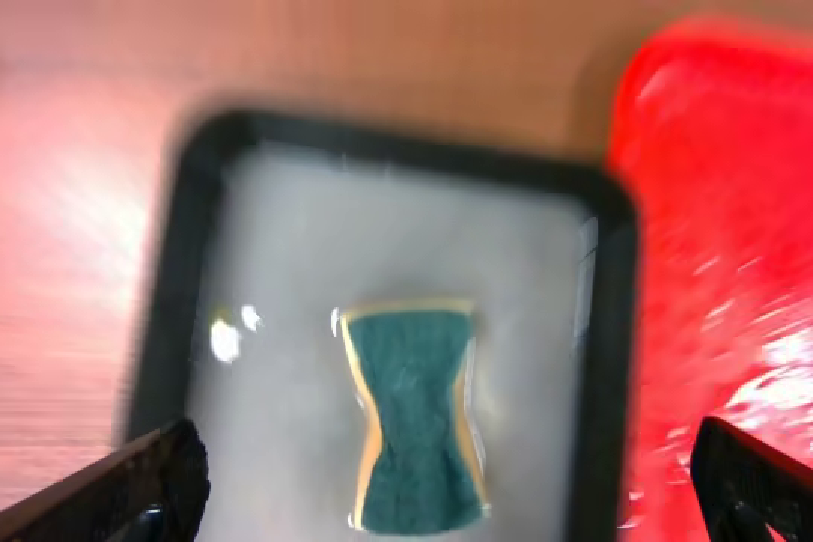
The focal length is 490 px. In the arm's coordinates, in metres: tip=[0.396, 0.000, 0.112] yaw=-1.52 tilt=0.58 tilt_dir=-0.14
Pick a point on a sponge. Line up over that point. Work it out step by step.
Sponge: pixel (411, 414)
Spot straight below the gripper: (416, 386)
Error right in the image ~ -0.002 m
Error up in the image ~ -0.011 m
Image right, in the arm's axes = (cos(yaw), sin(yaw)) = (cos(-1.52), sin(-1.52)) = (0.051, -0.999)
Image up, in the arm's axes = (-sin(yaw), cos(yaw)) = (0.999, 0.051)
Move = error right * image right + error up * image up = -0.002 * (0.051, -0.999) + (-0.011) * (0.999, 0.051) = (-0.011, 0.001) m
New position = tip + move = (0.396, 0.000) + (-0.011, 0.001) = (0.385, 0.001) m
Distance to move = sqrt((-0.011)**2 + 0.001**2) = 0.011 m
Lined up already (within 0.02 m)? 0.011 < 0.02, so yes
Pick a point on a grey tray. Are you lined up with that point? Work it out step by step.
Grey tray: pixel (615, 301)
Spot straight below the gripper: (416, 386)
Error right in the image ~ 0.086 m
Error up in the image ~ 0.034 m
Image right, in the arm's axes = (cos(yaw), sin(yaw)) = (cos(-1.52), sin(-1.52)) = (0.051, -0.999)
Image up, in the arm's axes = (-sin(yaw), cos(yaw)) = (0.999, 0.051)
Move = error right * image right + error up * image up = 0.086 * (0.051, -0.999) + 0.034 * (0.999, 0.051) = (0.038, -0.084) m
New position = tip + move = (0.396, 0.000) + (0.038, -0.084) = (0.434, -0.084) m
Distance to move = sqrt(0.038**2 + (-0.084)**2) = 0.092 m
Lined up (within 0.02 m)? 0.092 >= 0.02, so no
